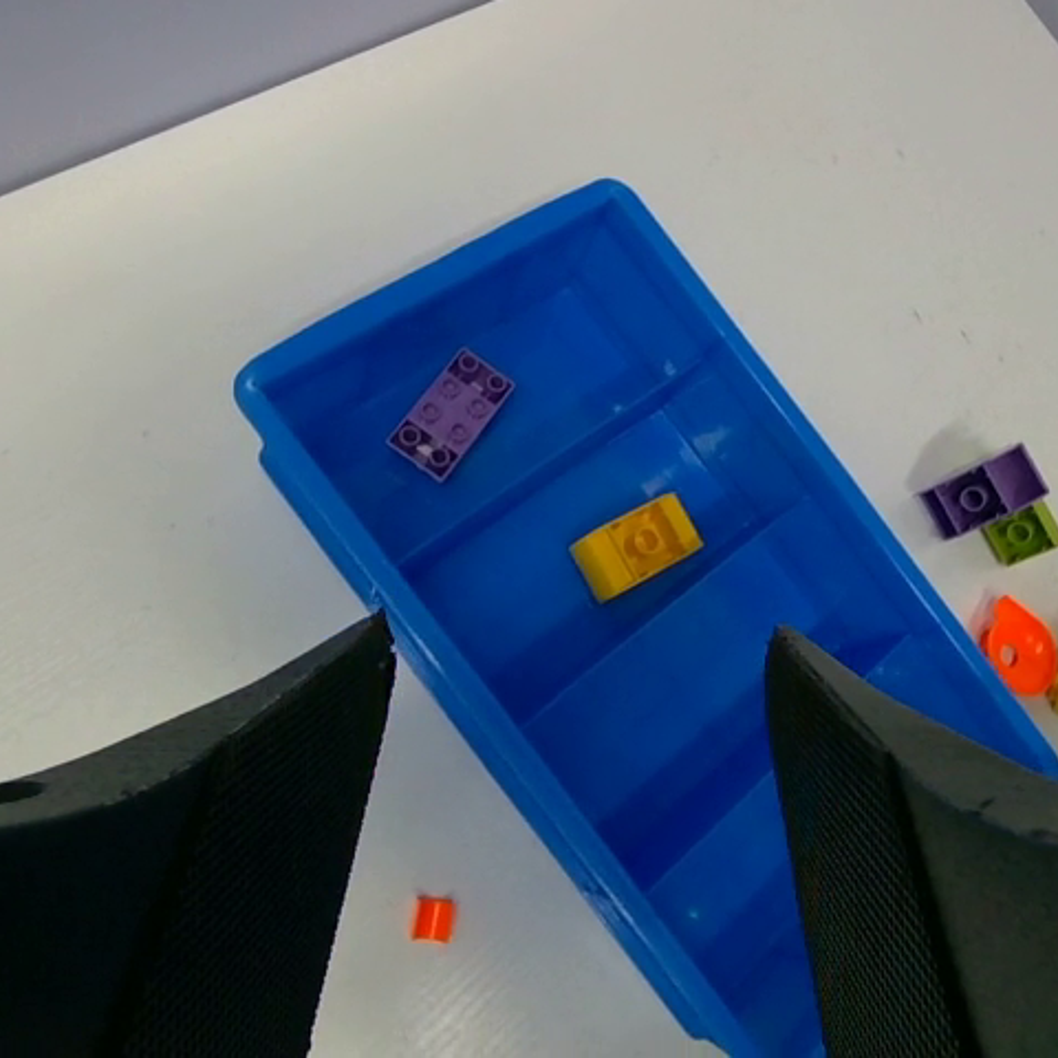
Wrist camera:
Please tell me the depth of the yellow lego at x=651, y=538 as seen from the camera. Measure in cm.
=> Around 42.2 centimeters.
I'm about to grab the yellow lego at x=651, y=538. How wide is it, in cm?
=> Best guess: 3.1 centimeters.
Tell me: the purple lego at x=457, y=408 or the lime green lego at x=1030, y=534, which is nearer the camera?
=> The closer one is the purple lego.
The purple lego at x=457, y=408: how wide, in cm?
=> Maybe 3.1 centimeters.
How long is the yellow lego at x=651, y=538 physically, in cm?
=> My estimate is 5.9 centimeters.
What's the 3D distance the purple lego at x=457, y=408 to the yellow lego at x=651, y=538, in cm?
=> Close to 11.2 centimeters.
